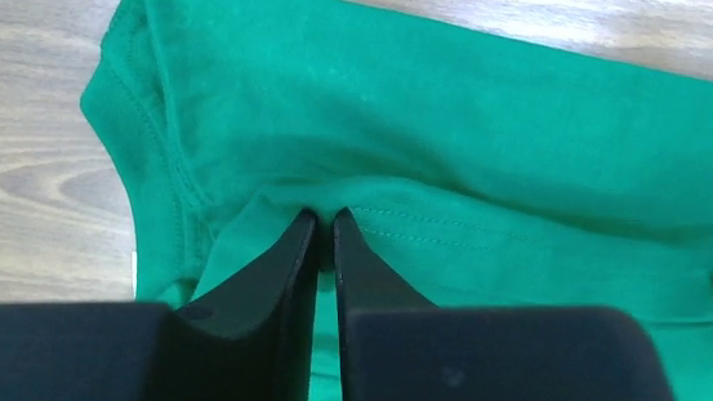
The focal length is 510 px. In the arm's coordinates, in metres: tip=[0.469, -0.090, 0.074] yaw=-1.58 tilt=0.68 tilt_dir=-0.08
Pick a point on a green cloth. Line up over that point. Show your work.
Green cloth: pixel (513, 172)
Spot straight below the gripper: (322, 180)
Error right in the image ≈ 0.077 m
Error up in the image ≈ 0.002 m
Image right, in the arm's axes = (cos(yaw), sin(yaw)) = (cos(-1.58), sin(-1.58)) = (-0.009, -1.000)
Image up, in the arm's axes = (-sin(yaw), cos(yaw)) = (1.000, -0.009)
Move = error right × image right + error up × image up = 0.077 × (-0.009, -1.000) + 0.002 × (1.000, -0.009) = (0.001, -0.077) m
New position = tip + move = (0.469, -0.090) + (0.001, -0.077) = (0.470, -0.167) m
Length of the move = √(0.001² + (-0.077)²) = 0.077 m
Lined up before the move (within 0.02 m)? 0.077 ≥ 0.02, so no
